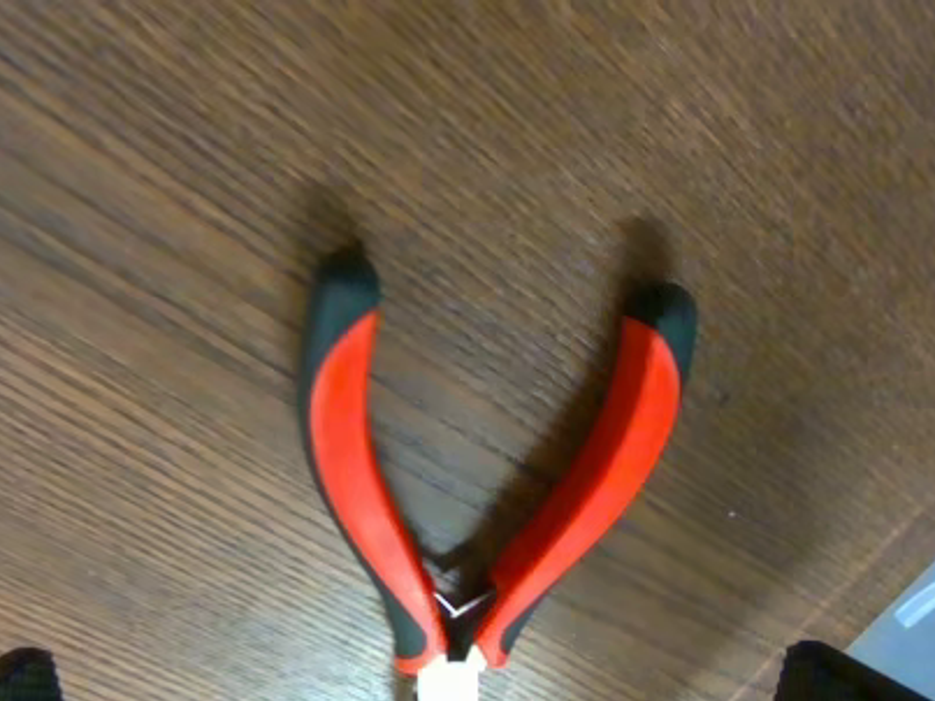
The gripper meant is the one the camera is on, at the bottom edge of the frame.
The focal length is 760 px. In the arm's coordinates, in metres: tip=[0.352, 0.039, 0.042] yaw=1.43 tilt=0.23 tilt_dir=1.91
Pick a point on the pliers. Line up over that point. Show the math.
Pliers: pixel (585, 507)
Spot straight below the gripper: (370, 528)
Error right in the picture: about 0.041 m
Error up in the picture: about 0.001 m
Picture right, in the arm's axes = (cos(yaw), sin(yaw)) = (cos(1.43), sin(1.43)) = (0.140, 0.990)
Picture up, in the arm's axes = (-sin(yaw), cos(yaw)) = (-0.990, 0.140)
Move = error right * picture right + error up * picture up = 0.041 * (0.140, 0.990) + 0.001 * (-0.990, 0.140) = (0.005, 0.041) m
New position = tip + move = (0.352, 0.039) + (0.005, 0.041) = (0.357, 0.080) m
Distance to move = sqrt(0.005^2 + 0.041^2) = 0.041 m
Lined up to begin with (within 0.02 m)? 0.041 >= 0.02, so no
